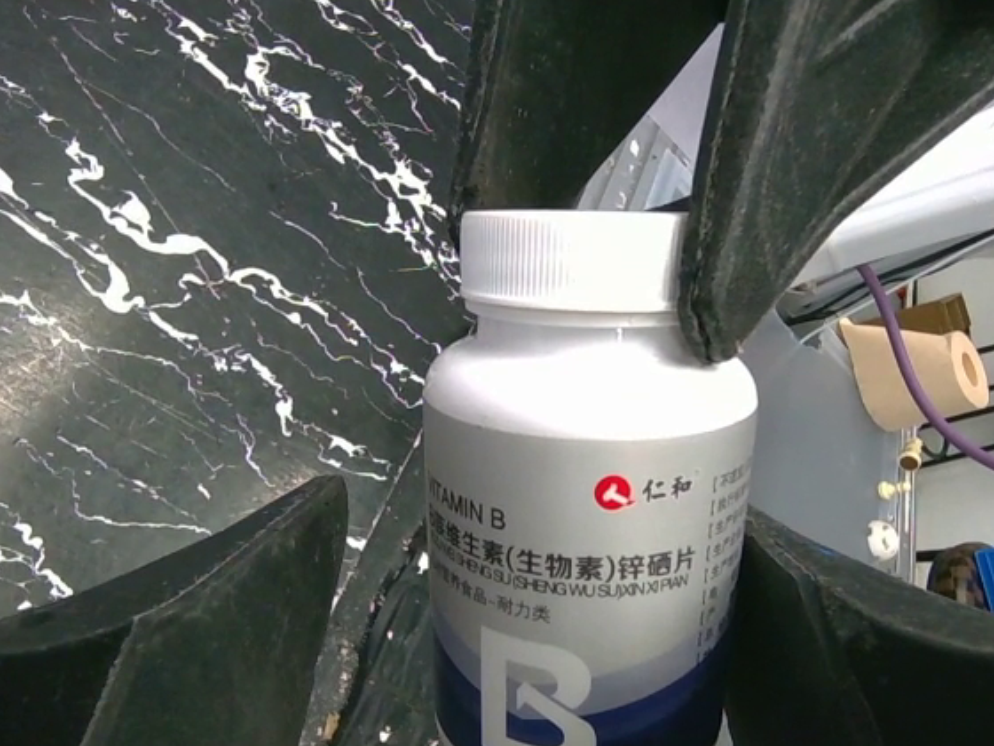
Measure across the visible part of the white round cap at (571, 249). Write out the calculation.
True size ~ 1.2 cm
Endpoints: (570, 309), (573, 210)
Apparent size = sqrt((573 - 570)**2 + (309 - 210)**2) = 99 px
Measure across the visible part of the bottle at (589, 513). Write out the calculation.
True size ~ 4.6 cm
Endpoints: (428, 513), (744, 513)
Apparent size = 744 - 428 = 316 px
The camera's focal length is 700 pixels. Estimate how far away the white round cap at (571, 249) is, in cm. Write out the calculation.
Depth = focal length * true size / apparent size = 700 * 1.2 / 99 = 8.5 cm
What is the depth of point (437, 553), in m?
0.106
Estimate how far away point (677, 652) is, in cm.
9.7
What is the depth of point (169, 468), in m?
0.345
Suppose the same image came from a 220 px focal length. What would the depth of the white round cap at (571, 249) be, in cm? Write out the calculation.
Depth = focal length * true size / apparent size = 220 * 1.2 / 99 = 2.7 cm
